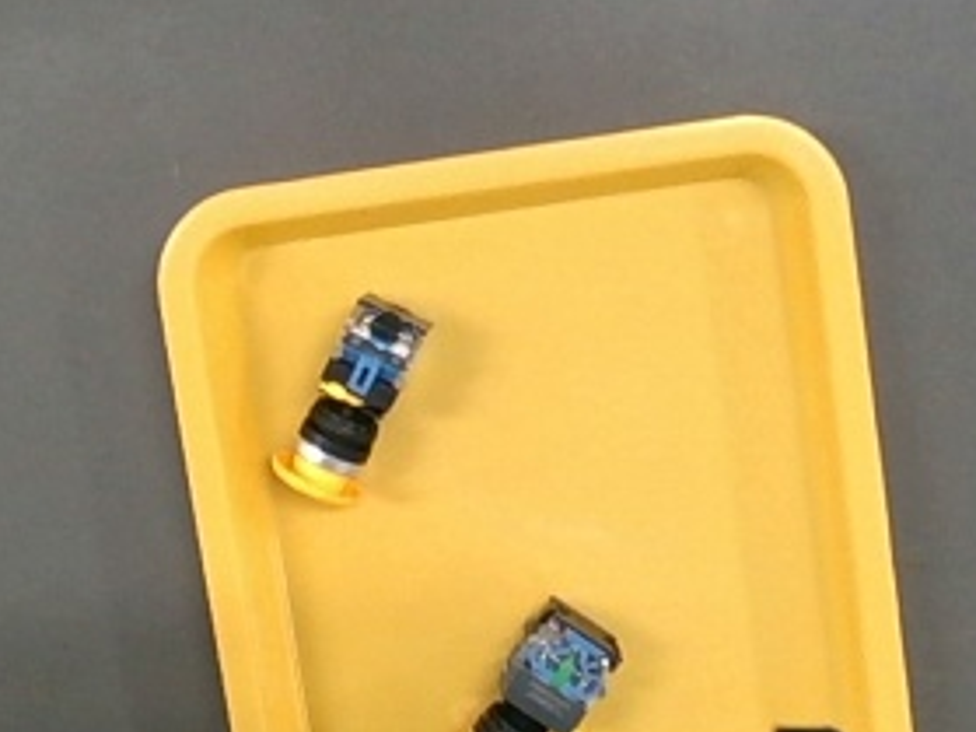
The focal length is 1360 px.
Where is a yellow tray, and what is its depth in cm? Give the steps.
Pixel: (631, 432)
Edge pixels: (216, 616), (884, 522)
Span in the image = √((884 − 216)² + (616 − 522)²) = 675 px
Real span ≈ 26.5 cm
Distance from the camera = focal length × real span / span in the image = 1360 × 26.5 / 675 = 53.4 cm
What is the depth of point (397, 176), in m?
0.526
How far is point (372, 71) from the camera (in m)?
0.547
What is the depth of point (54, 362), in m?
0.567
